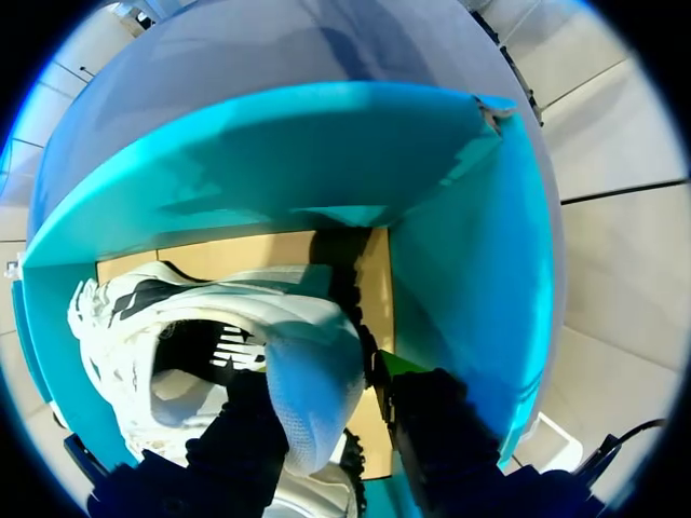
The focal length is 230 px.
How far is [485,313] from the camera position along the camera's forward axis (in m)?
0.057

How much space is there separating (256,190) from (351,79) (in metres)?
0.181

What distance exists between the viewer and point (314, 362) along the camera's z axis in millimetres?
69

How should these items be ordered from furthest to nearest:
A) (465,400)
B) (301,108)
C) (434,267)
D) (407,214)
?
(407,214) > (434,267) > (465,400) > (301,108)

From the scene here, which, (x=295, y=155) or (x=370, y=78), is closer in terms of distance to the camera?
(x=295, y=155)

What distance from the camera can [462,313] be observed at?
7.2cm

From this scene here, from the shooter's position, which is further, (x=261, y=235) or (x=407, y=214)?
(x=261, y=235)

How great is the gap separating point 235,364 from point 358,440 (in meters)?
0.143

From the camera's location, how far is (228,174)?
0.198 feet

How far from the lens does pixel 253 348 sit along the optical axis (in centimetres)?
12.6

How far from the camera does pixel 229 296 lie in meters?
0.094

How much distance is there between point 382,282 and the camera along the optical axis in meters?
0.169

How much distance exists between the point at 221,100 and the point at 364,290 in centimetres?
23.6

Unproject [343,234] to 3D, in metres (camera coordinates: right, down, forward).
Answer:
(0.000, -0.022, 0.168)

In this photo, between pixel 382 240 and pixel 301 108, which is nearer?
pixel 301 108

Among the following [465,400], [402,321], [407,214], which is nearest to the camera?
[465,400]

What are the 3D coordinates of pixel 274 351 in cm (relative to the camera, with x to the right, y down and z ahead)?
(-2.2, 2.8, 6.7)

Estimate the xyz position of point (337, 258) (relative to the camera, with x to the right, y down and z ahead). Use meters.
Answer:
(-0.005, -0.004, 0.168)

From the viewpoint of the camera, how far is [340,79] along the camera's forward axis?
16.7cm

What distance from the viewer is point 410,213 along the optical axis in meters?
0.119

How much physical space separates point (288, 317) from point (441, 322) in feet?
0.211

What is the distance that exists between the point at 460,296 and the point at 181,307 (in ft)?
0.369

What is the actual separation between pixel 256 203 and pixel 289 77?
0.177 meters
